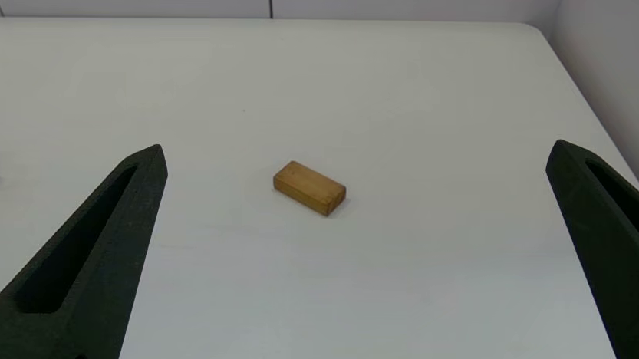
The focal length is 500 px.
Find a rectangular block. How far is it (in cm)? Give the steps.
Pixel: (303, 185)
Edges: (278, 172), (340, 203)
Size in the image = sqrt((340 - 278)^2 + (203 - 172)^2) = 69 px
True size: about 5.8 cm
Depth = focal length * true size / size in the image = 500 * 5.8 / 69 = 42.0 cm
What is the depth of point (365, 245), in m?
0.370
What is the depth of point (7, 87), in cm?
55.0
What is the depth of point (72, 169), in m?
0.441
